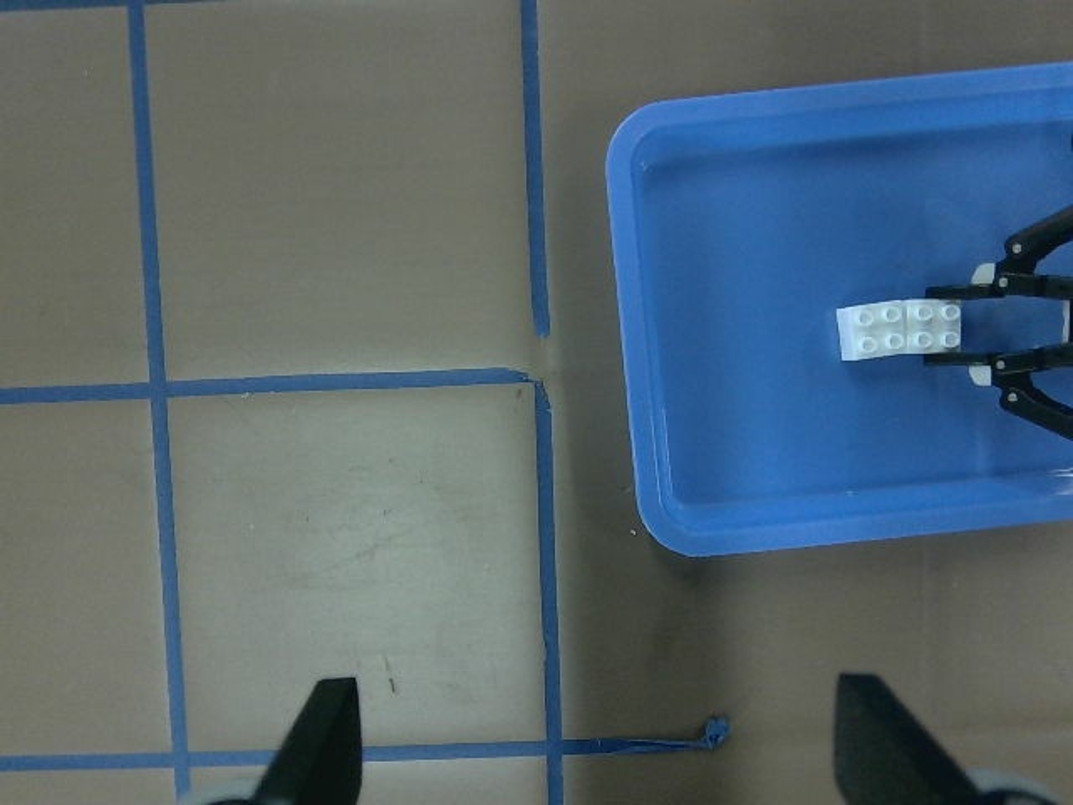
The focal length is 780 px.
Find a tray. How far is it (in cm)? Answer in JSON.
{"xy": [777, 208], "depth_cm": 48.0}
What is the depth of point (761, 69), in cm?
47.7
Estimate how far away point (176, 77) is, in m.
0.479
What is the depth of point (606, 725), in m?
0.501
